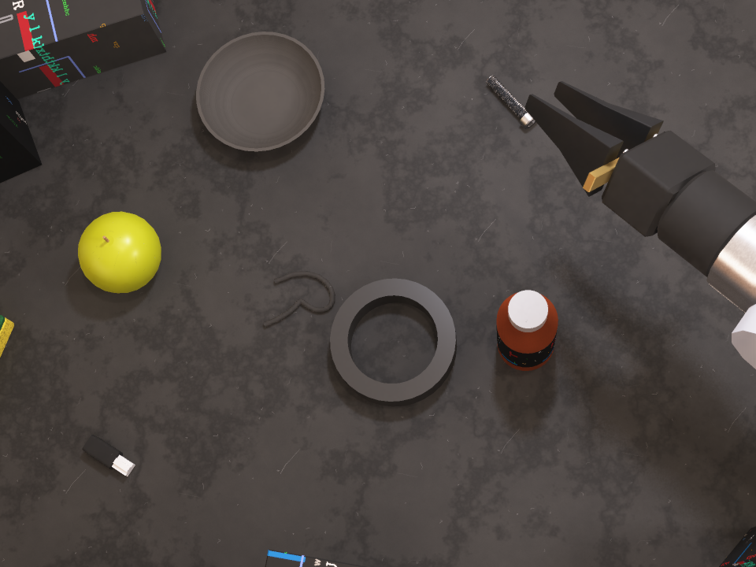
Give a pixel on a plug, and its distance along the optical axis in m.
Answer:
[107, 455], 1.010 m

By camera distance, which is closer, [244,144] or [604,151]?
[604,151]

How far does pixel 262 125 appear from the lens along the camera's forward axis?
42.83 inches

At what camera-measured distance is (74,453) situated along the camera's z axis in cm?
102.6

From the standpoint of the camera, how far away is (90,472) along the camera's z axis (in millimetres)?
1020

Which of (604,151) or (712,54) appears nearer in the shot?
(604,151)

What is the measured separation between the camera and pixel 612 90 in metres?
1.07

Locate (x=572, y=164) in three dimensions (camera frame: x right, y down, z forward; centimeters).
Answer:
(13.4, -8.2, 82.4)

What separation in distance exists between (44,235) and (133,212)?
84 millimetres

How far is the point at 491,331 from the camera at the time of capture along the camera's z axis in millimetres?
1017

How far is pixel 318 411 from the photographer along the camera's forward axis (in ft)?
3.33

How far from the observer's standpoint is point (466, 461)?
989 mm

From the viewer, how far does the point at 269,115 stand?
3.576 ft

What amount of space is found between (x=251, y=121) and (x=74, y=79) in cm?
17.8

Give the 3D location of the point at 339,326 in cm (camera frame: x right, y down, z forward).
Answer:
(-3.2, 3.6, 100.8)

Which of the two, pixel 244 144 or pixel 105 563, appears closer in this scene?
pixel 105 563

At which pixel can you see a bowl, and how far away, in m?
[260,91], 1.097 m

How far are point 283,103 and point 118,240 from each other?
0.667ft

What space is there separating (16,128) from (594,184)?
54.5 cm
